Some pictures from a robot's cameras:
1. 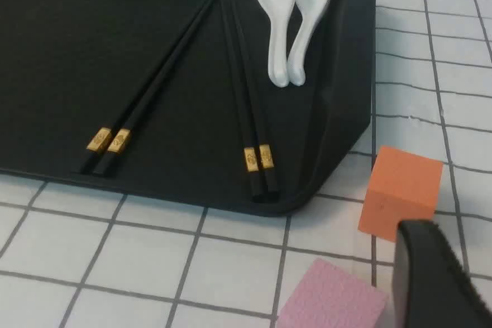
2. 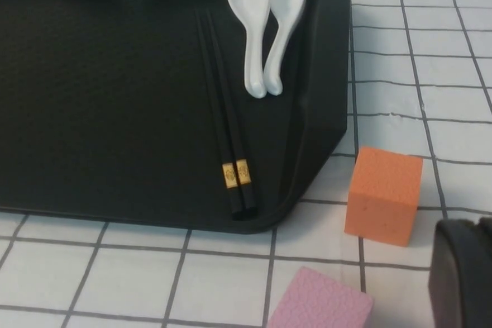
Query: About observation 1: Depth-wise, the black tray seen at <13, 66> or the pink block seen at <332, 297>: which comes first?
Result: The pink block
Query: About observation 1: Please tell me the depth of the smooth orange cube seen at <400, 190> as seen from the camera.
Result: 10.4 in
